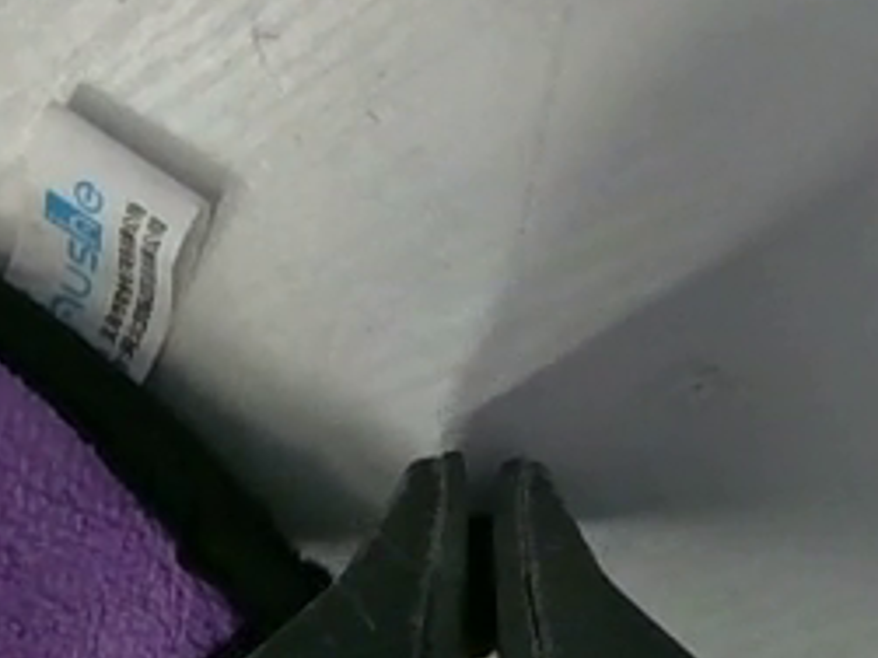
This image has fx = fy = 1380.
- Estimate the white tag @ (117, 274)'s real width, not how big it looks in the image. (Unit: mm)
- I'd say 21 mm.
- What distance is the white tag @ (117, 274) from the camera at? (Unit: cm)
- Maybe 15.2 cm.
